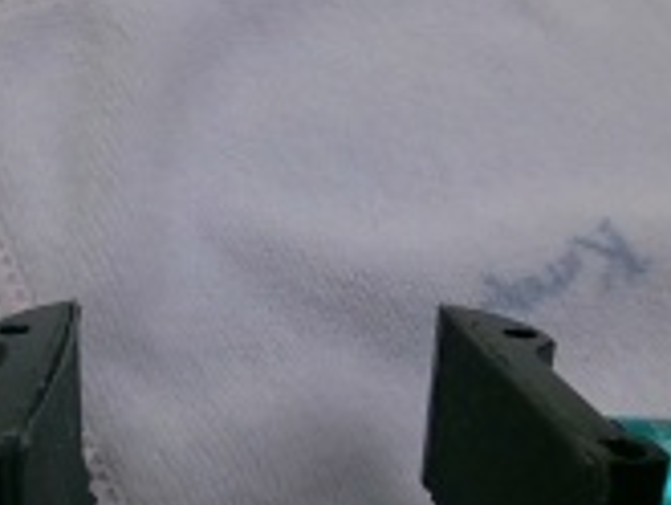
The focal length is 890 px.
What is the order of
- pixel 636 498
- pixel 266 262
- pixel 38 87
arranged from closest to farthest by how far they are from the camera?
pixel 636 498 < pixel 266 262 < pixel 38 87

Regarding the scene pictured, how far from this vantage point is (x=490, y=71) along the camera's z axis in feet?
0.58

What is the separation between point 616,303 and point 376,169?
0.04 metres

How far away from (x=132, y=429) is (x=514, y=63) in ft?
0.39

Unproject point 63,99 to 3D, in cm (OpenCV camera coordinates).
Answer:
(-4.4, -2.4, 13.8)

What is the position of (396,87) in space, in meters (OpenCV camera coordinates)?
(0.010, -0.029, 0.168)

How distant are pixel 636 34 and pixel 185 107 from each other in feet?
0.34

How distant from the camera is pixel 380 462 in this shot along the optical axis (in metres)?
0.10

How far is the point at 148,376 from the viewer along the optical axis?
9.9cm

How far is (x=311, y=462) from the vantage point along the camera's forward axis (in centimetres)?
9.8

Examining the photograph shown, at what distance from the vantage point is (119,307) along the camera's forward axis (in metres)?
0.10

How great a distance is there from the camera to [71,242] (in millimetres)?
113

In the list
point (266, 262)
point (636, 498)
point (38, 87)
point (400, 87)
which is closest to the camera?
point (636, 498)

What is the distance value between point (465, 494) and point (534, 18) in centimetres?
12.7

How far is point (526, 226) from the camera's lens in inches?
5.67

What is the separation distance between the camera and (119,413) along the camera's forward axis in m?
0.10

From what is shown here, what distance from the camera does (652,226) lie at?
0.15 m

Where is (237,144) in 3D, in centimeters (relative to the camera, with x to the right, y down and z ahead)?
(-1.6, -1.7, 13.9)

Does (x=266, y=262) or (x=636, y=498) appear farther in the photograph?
(x=266, y=262)

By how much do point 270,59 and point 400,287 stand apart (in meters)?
0.06

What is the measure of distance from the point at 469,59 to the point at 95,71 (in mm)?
73

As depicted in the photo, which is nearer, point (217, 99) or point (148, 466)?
point (148, 466)

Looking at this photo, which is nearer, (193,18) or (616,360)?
(616,360)
